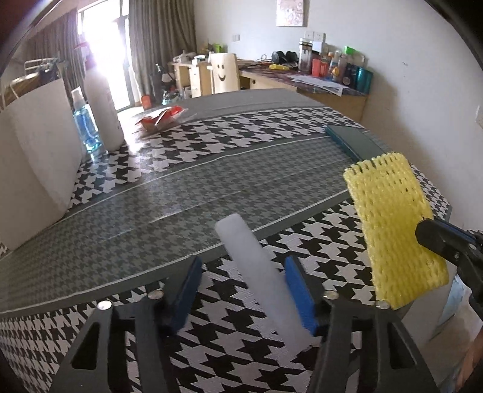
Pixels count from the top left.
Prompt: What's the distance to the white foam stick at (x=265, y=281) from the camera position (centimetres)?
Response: Approximately 11.2 cm.

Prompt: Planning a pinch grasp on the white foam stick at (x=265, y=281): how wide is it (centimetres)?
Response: It measures about 2.2 cm.

